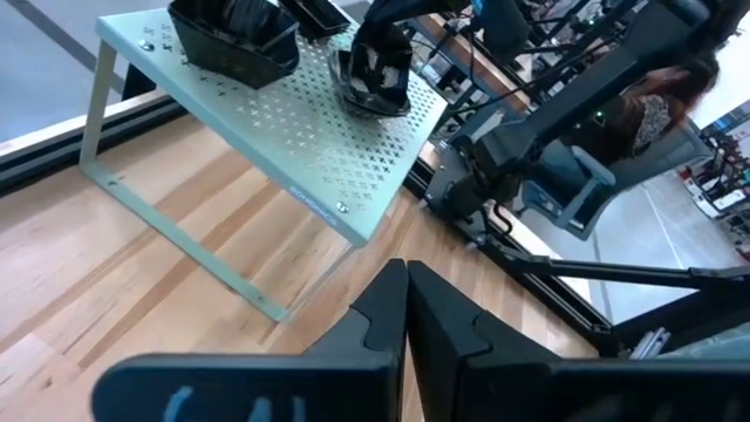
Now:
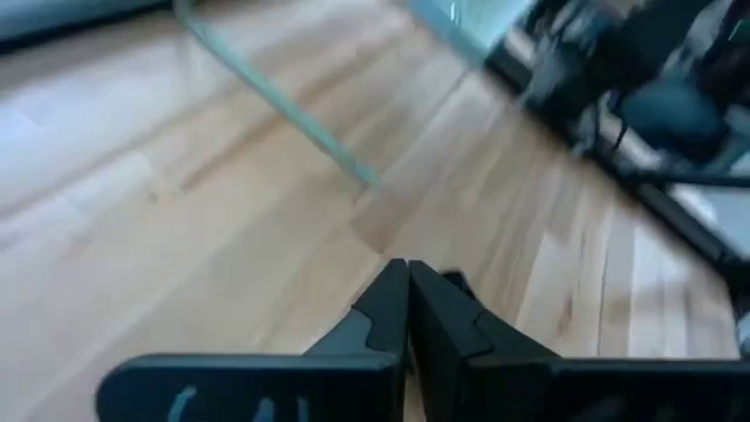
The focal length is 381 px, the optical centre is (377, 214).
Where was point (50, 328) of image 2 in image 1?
out of view
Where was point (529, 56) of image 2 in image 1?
[429, 158]
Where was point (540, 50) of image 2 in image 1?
[439, 150]
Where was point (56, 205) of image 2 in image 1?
out of view
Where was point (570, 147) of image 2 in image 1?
[465, 241]
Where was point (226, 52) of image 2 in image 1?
[134, 199]
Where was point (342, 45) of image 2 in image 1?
[253, 171]
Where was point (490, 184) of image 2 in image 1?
hidden
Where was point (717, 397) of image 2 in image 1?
on the gripper
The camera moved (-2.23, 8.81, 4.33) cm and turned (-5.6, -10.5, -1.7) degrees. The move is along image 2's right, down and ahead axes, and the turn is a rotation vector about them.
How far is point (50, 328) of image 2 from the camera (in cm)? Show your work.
Match in image 1: out of view, so can't triangulate
Depth ≈ 18.9 cm
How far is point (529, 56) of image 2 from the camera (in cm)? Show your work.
Match in image 1: (429, 158)
Lens distortion: small
With the camera's turn undone = (429, 158) rotated by (5.6, 10.5, 1.7) degrees = (507, 119)
Shift in y = 119 - 56 = 63 px
Pixels from centre = 119 - 214 = -95 px
Depth = (focal length × move down - pixels from centre × move ahead) / shift = (381 × 8.81 - (-95) × 4.33) / 63 = (3356.61 - (-411.35)) / 63 = 3767.96 / 63 = 59.8 cm
